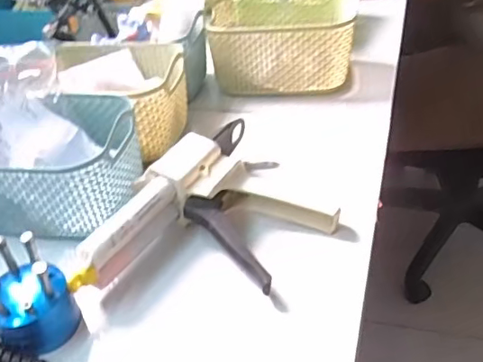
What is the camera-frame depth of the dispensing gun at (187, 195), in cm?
41.6
